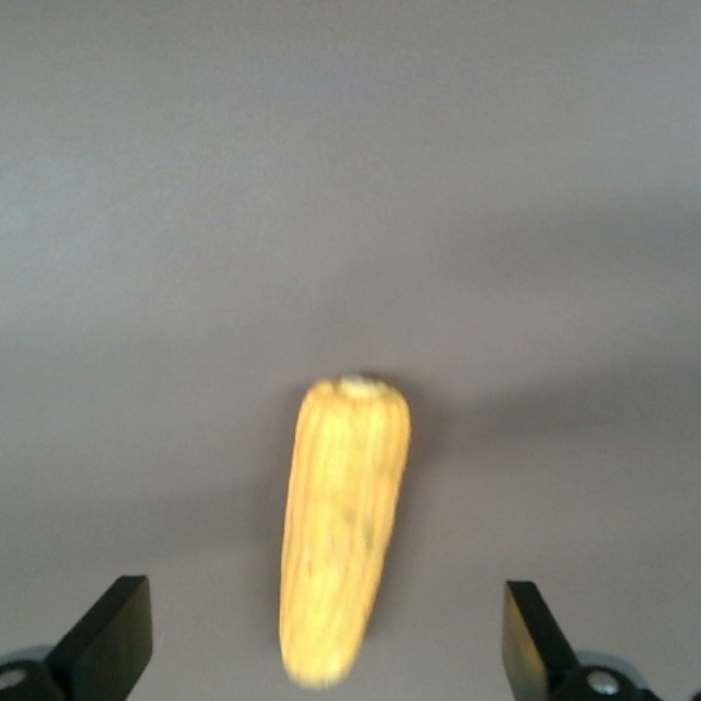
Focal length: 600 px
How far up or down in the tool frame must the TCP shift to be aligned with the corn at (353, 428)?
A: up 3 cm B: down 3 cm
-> A
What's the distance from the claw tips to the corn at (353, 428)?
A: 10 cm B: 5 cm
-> A
